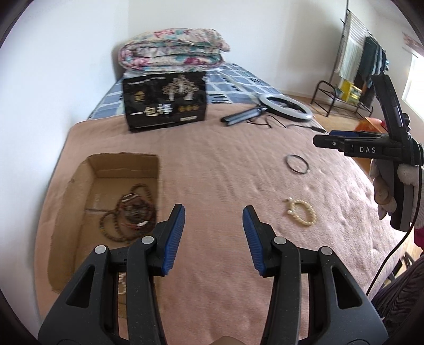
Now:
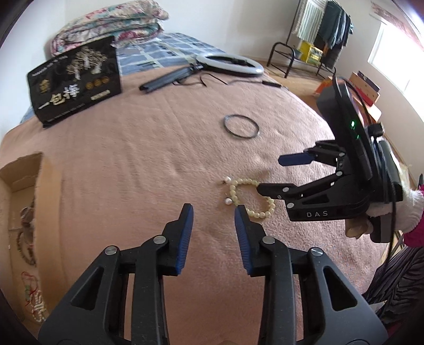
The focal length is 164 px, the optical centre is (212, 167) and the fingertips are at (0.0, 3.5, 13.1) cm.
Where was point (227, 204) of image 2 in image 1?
[288, 214]
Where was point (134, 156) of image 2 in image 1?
[227, 174]
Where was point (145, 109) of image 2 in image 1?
[229, 139]
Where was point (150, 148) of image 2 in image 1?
[239, 171]
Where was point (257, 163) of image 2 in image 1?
[307, 191]
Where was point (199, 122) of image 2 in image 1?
[270, 157]
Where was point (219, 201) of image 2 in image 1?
[284, 211]
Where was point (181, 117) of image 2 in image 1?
[257, 151]
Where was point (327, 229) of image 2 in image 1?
[347, 241]
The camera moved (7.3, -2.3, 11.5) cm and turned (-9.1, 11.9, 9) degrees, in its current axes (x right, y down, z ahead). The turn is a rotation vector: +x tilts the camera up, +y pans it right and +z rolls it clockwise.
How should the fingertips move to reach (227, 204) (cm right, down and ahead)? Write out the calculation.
In image 1: (288, 214)
Lens distortion: too large to triangulate
Depth by eye ≈ 19.7 cm
Right of the camera = (x − centre x) × depth / focal length = (227 − 212) × 19.7 / 164 = 1.8 cm
Down from the camera = (y − centre y) × depth / focal length = (204 − 167) × 19.7 / 164 = 4.4 cm
Offset = (right, down, depth) − fingertips = (1.8, 4.4, 19.7) − (0.0, 3.5, 13.1) = (1.8, 0.9, 6.6) cm
If I closed now, would that point be between the fingertips? no
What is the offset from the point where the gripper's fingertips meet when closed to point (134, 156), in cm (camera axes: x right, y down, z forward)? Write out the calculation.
In image 1: (227, 174)
Lens distortion: too large to triangulate
Depth by eye ≈ 22.0 cm
Right of the camera ≈ -11.5 cm
Down from the camera ≈ -1.7 cm
Offset = (right, down, depth) − fingertips = (-11.5, -1.7, 22.0) − (0.0, 3.5, 13.1) = (-11.5, -5.2, 8.9) cm
If I closed now, would that point be between the fingertips? no
